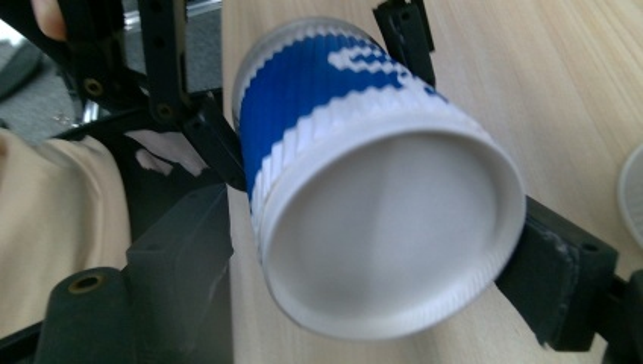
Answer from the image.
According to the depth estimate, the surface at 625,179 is 5.7 inches from the camera.
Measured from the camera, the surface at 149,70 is 4.1 inches away.
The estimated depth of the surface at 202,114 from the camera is 4.6 inches.
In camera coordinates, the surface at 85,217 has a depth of 10.0 inches.
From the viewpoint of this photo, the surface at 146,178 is 11.5 inches away.
